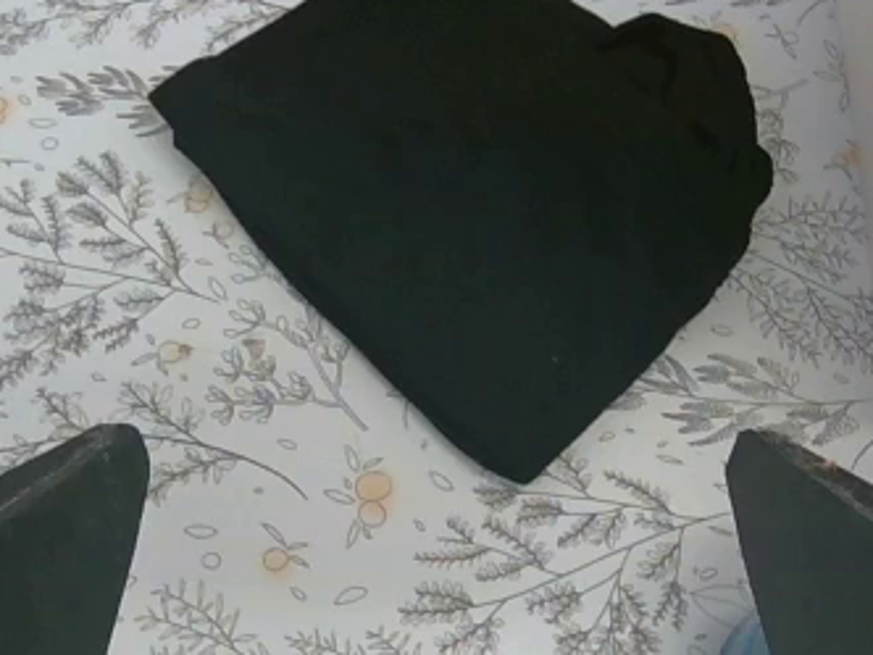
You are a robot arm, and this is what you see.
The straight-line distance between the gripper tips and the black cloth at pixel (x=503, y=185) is 260 mm.
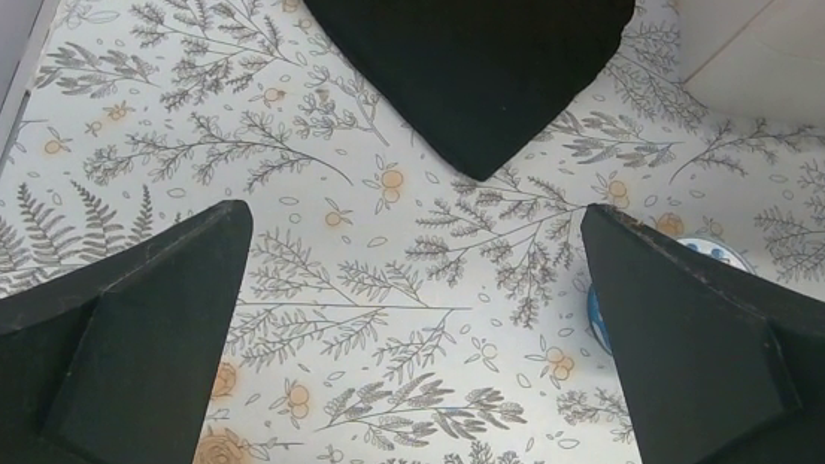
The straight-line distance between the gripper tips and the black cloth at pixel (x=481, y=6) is 254 mm.
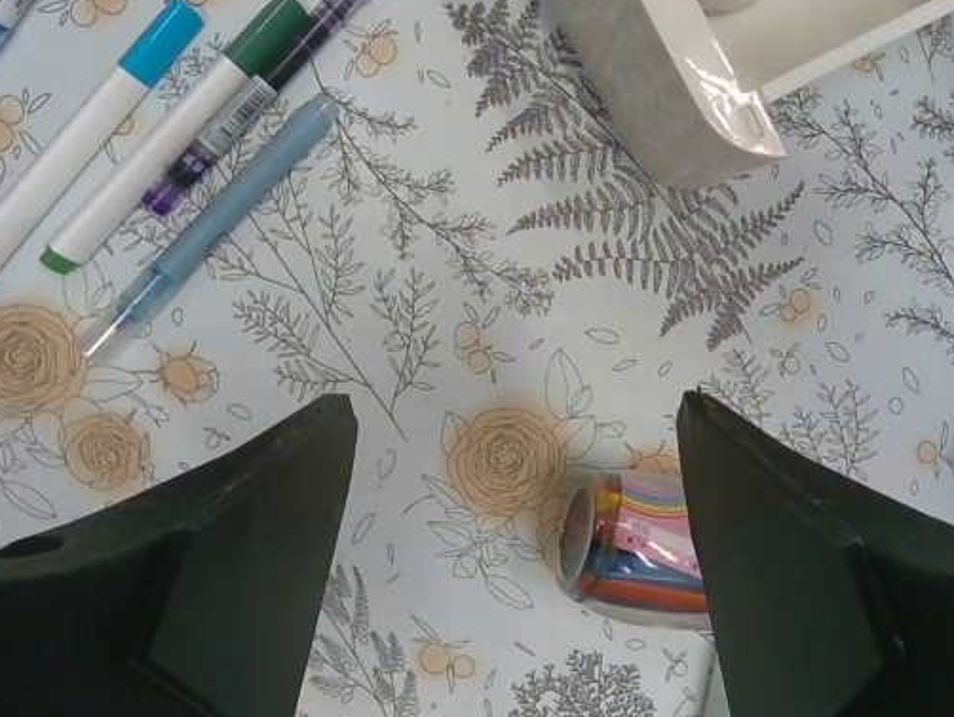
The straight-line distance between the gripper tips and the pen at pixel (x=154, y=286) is 161 mm.
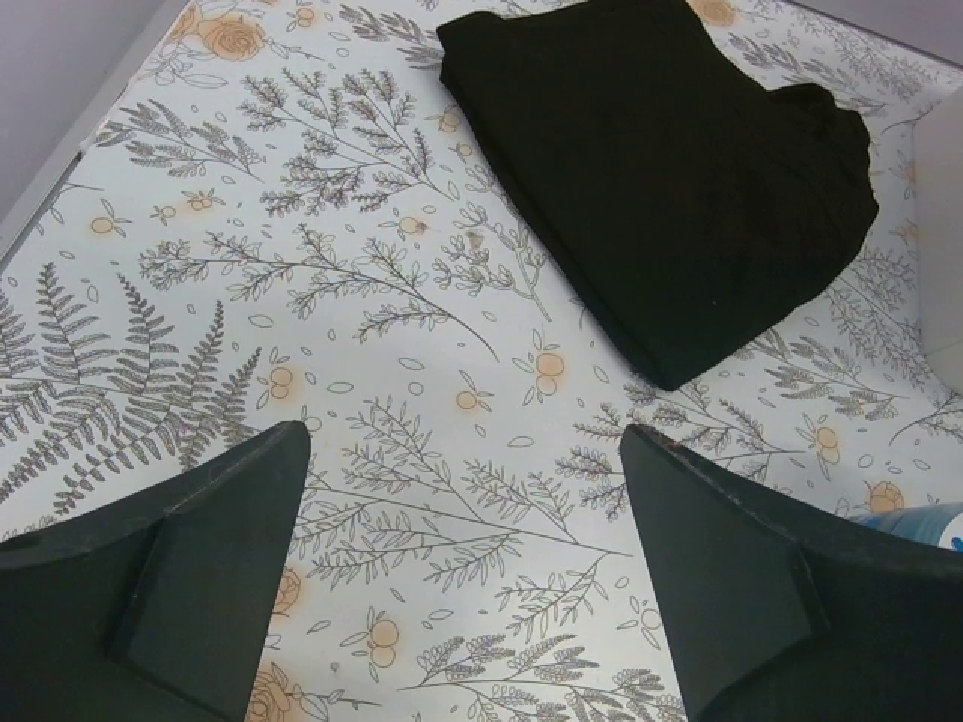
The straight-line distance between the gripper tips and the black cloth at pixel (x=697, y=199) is 206 mm.
